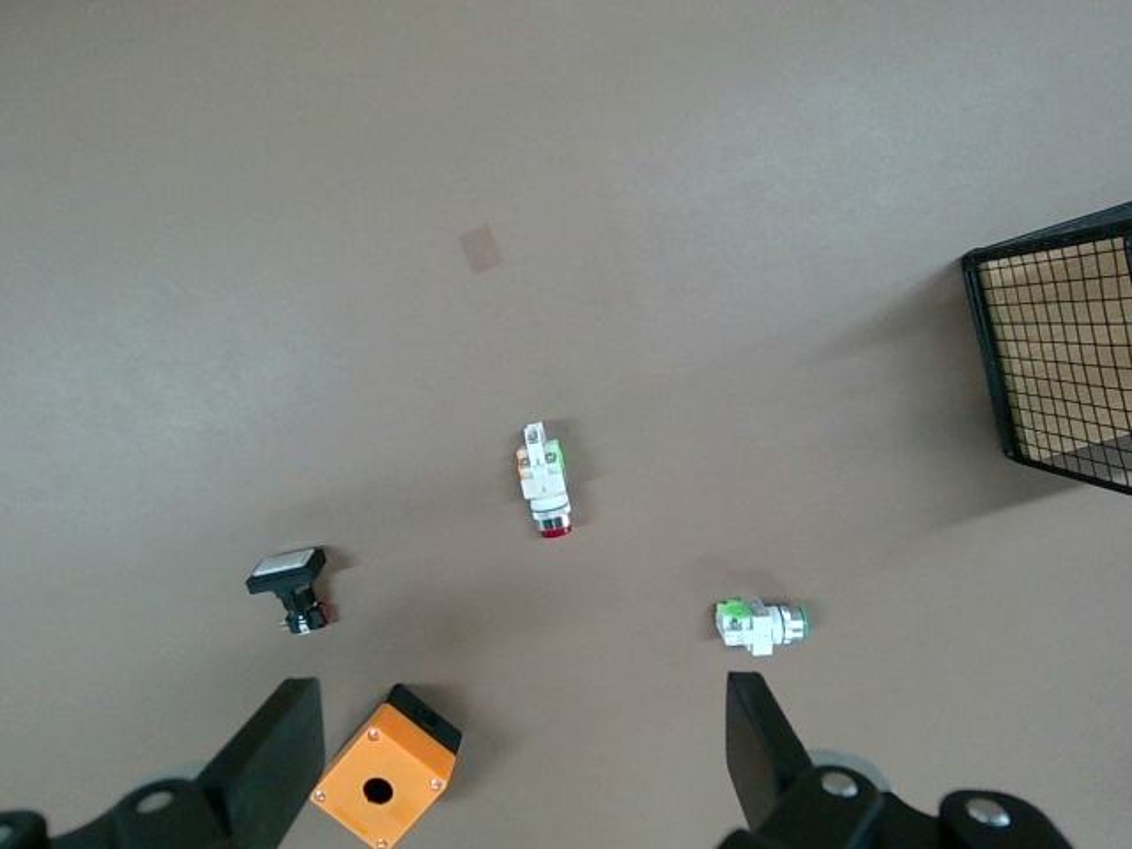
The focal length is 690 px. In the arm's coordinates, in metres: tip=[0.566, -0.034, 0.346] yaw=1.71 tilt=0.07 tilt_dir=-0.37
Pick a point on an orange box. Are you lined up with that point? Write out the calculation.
Orange box: at (386, 770)
Going straight down, the gripper lands at: (575, 442)
Error right in the picture: about -0.139 m
Error up in the picture: about -0.227 m
Picture right, in the arm's axes = (cos(yaw), sin(yaw)) = (cos(1.71), sin(1.71)) = (-0.139, 0.990)
Picture up, in the arm's axes = (-sin(yaw), cos(yaw)) = (-0.990, -0.139)
Move = error right * picture right + error up * picture up = -0.139 * (-0.139, 0.990) + (-0.227) * (-0.990, -0.139) = (0.244, -0.106) m
Target = tip + move = (0.566, -0.034) + (0.244, -0.106) = (0.810, -0.140) m
Distance to move = sqrt(0.244^2 + (-0.106)^2) = 0.266 m
Lined up (within 0.02 m)? 0.266 >= 0.02, so no
